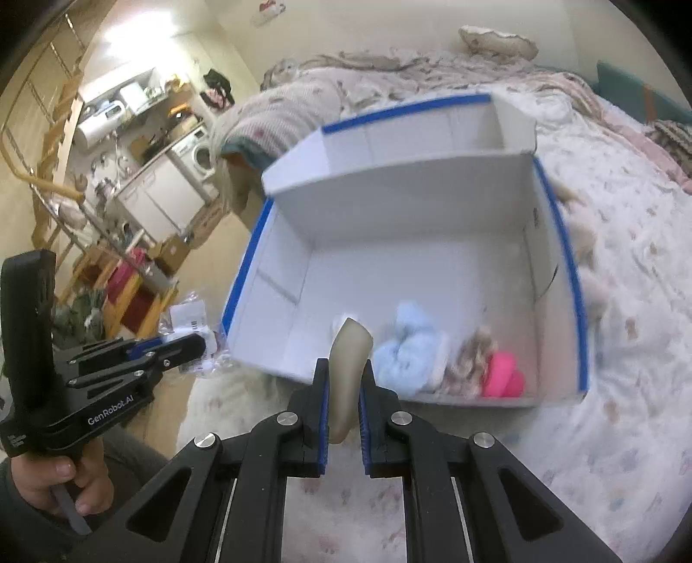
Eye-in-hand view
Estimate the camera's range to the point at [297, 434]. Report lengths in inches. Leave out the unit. 3.0
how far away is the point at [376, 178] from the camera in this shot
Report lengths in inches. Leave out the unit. 11.3
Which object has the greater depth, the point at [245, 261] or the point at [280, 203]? point at [280, 203]
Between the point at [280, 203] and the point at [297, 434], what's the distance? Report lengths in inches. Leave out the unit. 13.4
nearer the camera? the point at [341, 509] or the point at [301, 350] point at [341, 509]
